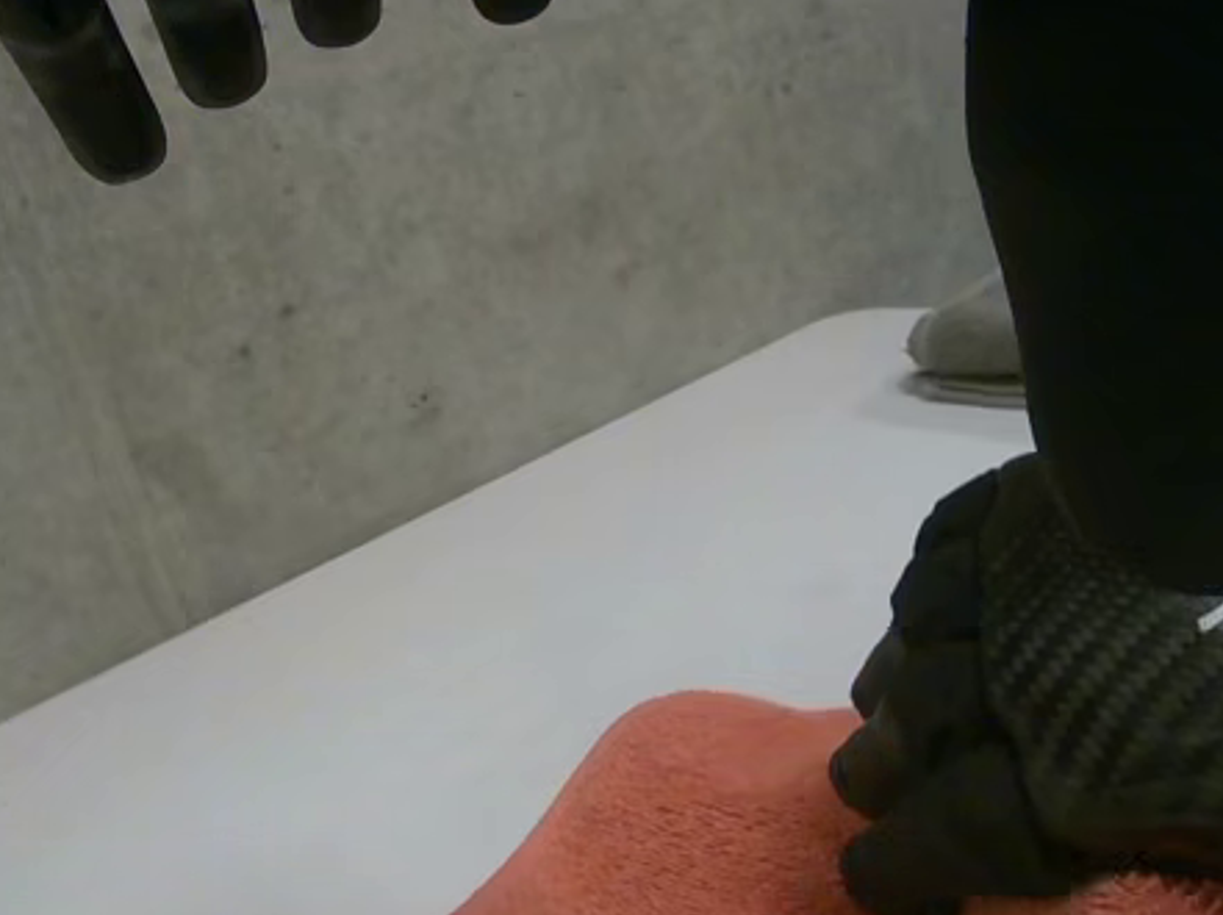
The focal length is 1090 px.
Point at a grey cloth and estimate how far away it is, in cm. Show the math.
Pixel: (960, 345)
Edge pixels: (956, 297), (969, 402)
Span in pixels = sqrt((969 - 956)^2 + (402 - 297)^2) = 106 px
Physical span: about 6.7 cm
Depth = focal length * physical span / span in pixels = 1090 * 6.7 / 106 = 68.9 cm
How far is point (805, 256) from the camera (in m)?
0.992
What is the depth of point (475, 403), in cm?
80.1
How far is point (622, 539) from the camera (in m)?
0.624
